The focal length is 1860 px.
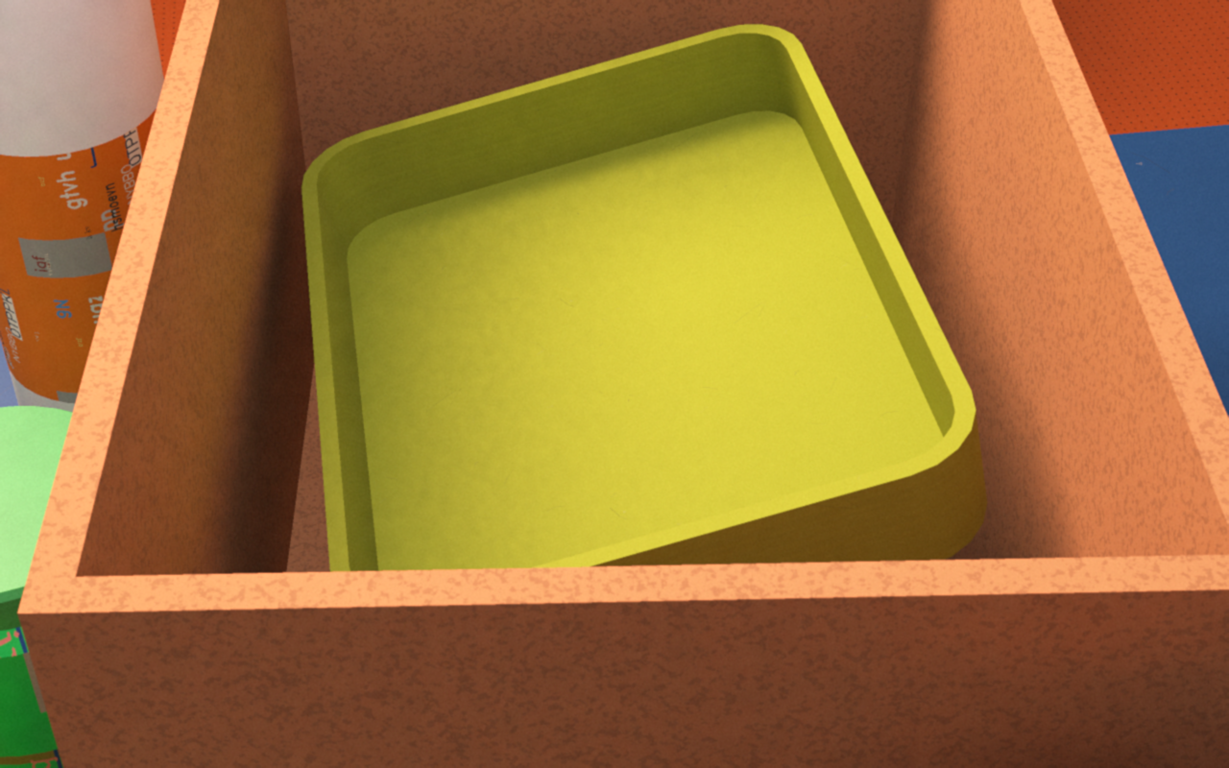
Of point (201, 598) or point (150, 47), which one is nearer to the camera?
point (201, 598)

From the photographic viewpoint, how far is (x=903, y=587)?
379 mm

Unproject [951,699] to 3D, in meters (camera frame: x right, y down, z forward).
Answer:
(0.073, 0.068, 0.400)

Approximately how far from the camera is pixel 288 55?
703 mm

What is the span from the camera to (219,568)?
541mm

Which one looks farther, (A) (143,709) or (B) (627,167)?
(B) (627,167)

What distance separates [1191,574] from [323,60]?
0.437 metres

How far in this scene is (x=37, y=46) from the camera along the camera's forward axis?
59.3 cm

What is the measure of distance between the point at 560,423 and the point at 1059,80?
187mm

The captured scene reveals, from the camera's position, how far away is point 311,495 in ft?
2.316

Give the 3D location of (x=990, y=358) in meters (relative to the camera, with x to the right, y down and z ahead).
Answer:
(0.122, -0.008, 0.605)

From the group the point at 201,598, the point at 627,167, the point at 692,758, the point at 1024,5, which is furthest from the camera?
the point at 627,167

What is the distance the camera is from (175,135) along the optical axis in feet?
1.644

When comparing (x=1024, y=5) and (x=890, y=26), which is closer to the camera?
(x=1024, y=5)

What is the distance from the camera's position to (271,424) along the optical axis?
0.645 metres

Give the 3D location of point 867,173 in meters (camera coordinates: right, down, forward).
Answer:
(0.103, -0.086, 0.759)

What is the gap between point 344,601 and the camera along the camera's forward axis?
37.5cm

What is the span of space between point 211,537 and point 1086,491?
0.244 m

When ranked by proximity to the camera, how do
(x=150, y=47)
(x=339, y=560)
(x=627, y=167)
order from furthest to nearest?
(x=627, y=167), (x=150, y=47), (x=339, y=560)

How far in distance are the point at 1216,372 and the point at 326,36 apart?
0.387 metres

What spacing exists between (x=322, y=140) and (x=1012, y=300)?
0.299m

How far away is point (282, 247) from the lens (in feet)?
2.230

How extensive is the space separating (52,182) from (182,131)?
5.55 inches
